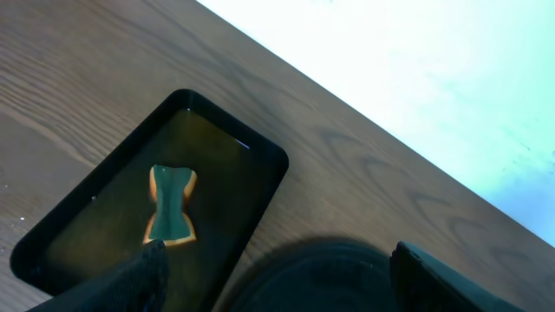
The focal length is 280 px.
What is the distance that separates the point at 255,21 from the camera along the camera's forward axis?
507 mm

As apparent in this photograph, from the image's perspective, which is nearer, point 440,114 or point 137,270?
point 137,270

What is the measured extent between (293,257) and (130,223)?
209 mm

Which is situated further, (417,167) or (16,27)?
(417,167)

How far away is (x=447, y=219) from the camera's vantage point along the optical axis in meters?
0.519

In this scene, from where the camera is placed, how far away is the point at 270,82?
50.5 cm

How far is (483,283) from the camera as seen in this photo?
19.08 inches

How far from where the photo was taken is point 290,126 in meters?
0.478

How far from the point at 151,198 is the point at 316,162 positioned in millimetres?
254

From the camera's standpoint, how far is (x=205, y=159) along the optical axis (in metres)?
0.393

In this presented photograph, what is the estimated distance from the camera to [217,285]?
0.332 metres

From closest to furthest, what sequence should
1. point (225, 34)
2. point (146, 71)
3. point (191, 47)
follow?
point (146, 71)
point (191, 47)
point (225, 34)

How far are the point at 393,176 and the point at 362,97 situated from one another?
15.7 cm

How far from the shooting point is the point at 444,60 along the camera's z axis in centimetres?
41.7

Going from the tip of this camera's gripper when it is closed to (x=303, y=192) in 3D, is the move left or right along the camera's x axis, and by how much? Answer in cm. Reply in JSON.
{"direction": "right", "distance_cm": 3.8}

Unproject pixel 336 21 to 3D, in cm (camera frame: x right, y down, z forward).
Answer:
(8.9, -21.5, 44.5)

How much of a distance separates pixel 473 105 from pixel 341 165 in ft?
0.757

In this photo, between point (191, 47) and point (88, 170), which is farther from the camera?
point (191, 47)

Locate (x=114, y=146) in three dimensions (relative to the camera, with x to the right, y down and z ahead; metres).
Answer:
(-0.212, -0.012, 0.358)

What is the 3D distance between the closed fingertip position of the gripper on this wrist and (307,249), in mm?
316

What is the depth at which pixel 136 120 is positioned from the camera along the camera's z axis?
385 millimetres

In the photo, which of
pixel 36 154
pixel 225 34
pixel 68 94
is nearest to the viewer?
pixel 36 154

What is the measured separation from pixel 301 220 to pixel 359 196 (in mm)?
119

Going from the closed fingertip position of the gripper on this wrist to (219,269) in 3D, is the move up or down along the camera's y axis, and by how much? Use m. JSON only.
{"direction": "down", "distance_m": 0.104}

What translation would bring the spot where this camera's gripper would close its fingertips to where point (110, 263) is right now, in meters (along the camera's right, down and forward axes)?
(-0.183, 0.083, 0.208)

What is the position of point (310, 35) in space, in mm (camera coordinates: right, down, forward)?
(53, -208, 480)

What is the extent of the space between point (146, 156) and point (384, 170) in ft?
1.297
